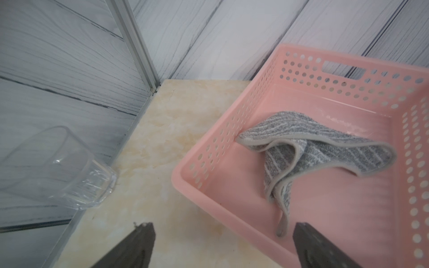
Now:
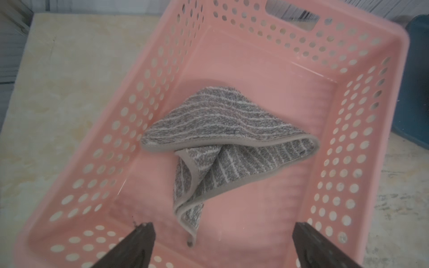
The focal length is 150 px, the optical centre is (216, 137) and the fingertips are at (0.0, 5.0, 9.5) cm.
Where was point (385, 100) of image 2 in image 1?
out of view
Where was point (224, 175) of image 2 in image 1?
[317, 158]
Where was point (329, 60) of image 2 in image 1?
[379, 99]
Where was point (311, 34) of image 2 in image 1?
[360, 81]
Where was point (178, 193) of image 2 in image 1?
[274, 173]
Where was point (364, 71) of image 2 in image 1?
[416, 103]
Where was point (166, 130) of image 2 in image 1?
[256, 133]
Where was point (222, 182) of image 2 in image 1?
[317, 162]
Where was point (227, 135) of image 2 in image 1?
[311, 134]
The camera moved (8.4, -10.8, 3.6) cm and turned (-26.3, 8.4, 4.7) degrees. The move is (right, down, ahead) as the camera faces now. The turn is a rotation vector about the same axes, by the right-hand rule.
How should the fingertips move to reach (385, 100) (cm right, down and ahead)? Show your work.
In image 1: out of view, so can't triangulate
Depth by eye: about 15.3 cm
Right of the camera: about 17.2 cm
Down from the camera: about -3.5 cm
Offset = (right, down, depth) - fingertips = (17.2, -3.5, 15.3) - (0.0, 5.0, 9.5) = (17.2, -8.5, 5.8) cm
Between the fingers? no
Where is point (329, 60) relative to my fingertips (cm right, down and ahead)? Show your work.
In image 1: (379, 99)
Lens distortion: small
With the camera's turn undone = (379, 99) rotated by (26.3, -8.4, -4.7) degrees = (365, 7)
Disparity in y = 7 - 60 = -53 px
Pixels from centre = 7 - 137 = -130 px
Depth = (focal length * move down - pixels from centre * move ahead) / disparity = (150 * (-10.8) - (-130) * 3.6) / (-53) = (-1620 - (-468)) / (-53) = -1152 / (-53) = 21.7 cm
Right of the camera: about 16.4 cm
Down from the camera: about -10.4 cm
Offset = (right, down, depth) - fingertips = (16.4, -10.4, 21.7) - (0.0, 5.0, 9.5) = (16.4, -15.4, 12.2) cm
Between the fingers? no
